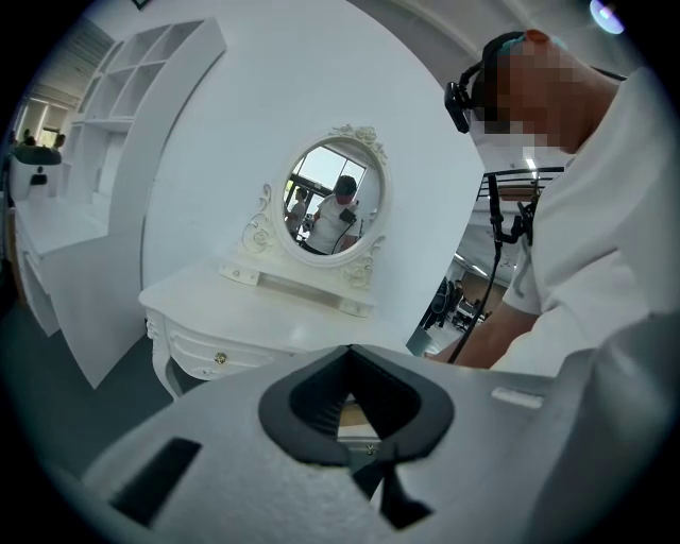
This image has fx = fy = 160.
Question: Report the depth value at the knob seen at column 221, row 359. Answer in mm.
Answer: ~375 millimetres.

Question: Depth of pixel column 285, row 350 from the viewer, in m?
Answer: ~0.426 metres.

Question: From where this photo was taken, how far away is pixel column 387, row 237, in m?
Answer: ~0.865 metres.

